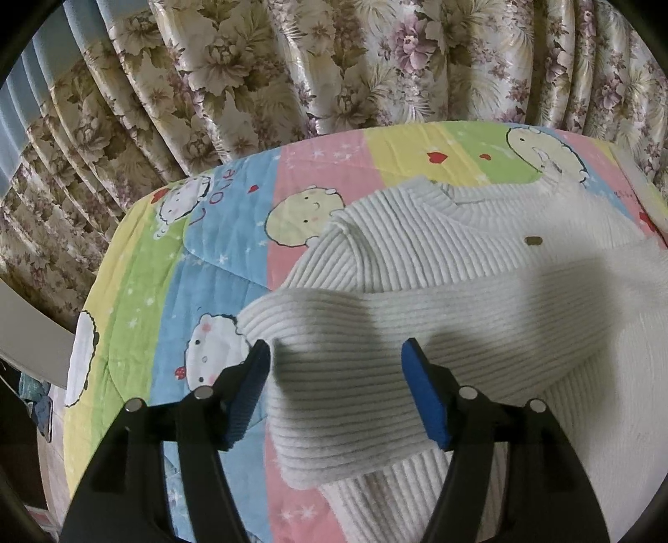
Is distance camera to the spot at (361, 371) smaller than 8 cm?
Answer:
No
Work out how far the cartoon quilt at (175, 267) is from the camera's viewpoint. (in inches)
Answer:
9.3
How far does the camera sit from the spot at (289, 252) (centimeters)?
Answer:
21.3
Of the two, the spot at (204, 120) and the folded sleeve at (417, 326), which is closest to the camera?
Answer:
folded sleeve at (417, 326)
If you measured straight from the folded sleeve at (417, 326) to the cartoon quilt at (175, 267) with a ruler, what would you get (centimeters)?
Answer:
24.0
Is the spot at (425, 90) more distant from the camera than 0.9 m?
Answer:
No
